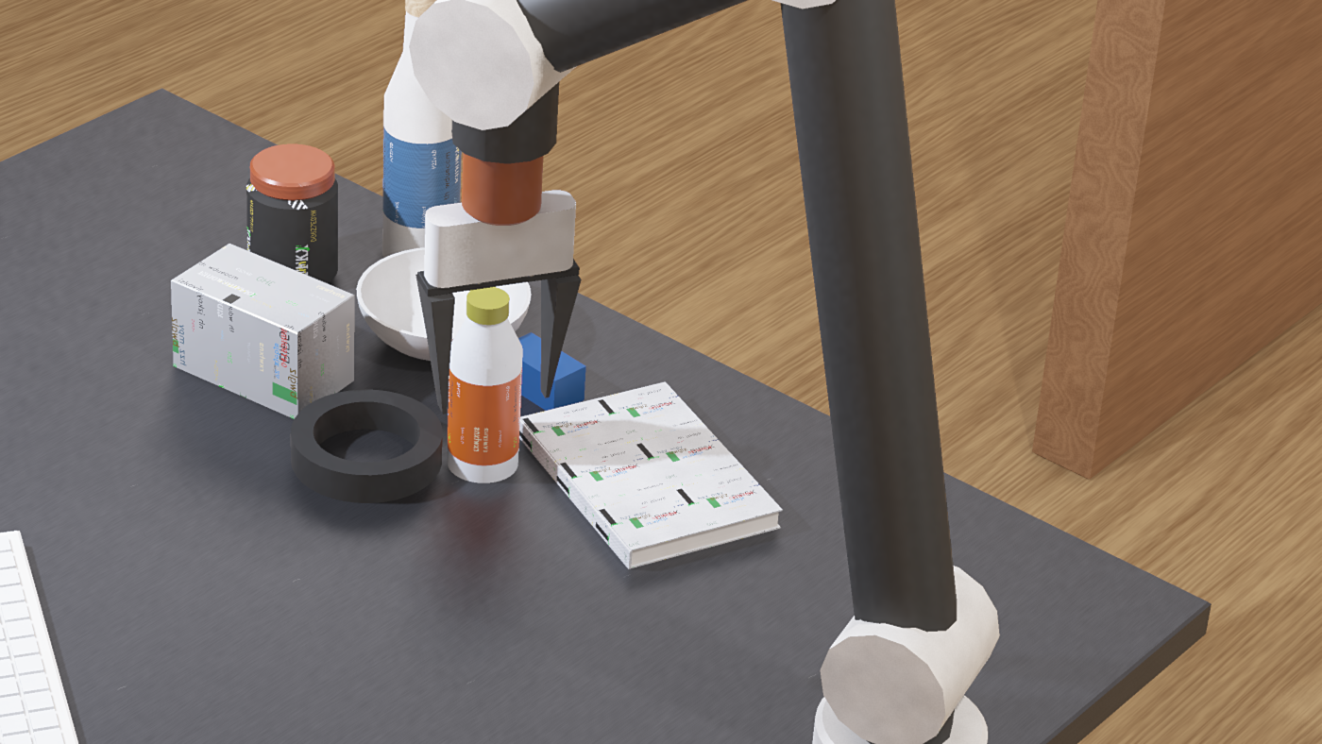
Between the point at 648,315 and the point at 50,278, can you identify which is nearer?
the point at 50,278

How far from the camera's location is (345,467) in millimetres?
2272

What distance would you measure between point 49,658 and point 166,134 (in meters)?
0.715

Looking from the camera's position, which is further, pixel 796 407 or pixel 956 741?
pixel 796 407

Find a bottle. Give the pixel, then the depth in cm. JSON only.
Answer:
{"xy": [484, 391], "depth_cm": 226.5}

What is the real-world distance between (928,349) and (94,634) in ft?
1.983

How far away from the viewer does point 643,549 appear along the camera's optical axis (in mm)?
2232

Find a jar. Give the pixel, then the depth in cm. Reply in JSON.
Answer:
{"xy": [294, 210], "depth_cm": 245.4}

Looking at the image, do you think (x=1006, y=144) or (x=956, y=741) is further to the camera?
(x=1006, y=144)

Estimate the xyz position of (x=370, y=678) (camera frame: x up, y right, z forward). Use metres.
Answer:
(-0.199, -0.189, 2.117)

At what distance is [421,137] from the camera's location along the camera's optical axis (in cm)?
247.3

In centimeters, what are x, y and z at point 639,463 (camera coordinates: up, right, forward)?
(-6.5, -1.5, 231.1)

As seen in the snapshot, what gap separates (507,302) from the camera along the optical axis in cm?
224.9

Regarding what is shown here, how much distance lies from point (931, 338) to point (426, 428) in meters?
1.582

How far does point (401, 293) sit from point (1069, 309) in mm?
1211

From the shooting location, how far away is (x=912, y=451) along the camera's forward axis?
1.926m

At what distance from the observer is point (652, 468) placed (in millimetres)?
2306

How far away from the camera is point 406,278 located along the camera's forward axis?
2487 mm

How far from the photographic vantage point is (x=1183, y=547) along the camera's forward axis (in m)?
3.501
